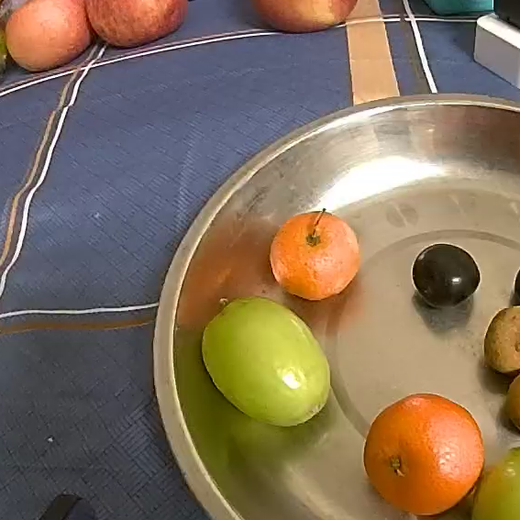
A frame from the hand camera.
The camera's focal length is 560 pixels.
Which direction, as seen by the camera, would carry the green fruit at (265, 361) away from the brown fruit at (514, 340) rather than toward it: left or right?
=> left
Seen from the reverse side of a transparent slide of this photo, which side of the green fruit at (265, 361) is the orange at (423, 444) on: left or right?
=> left
